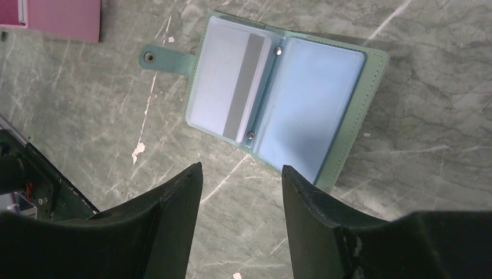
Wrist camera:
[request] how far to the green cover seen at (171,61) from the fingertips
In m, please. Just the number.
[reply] 0.142
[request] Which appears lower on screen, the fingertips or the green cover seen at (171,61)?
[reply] the fingertips
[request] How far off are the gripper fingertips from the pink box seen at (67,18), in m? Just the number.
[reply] 0.264
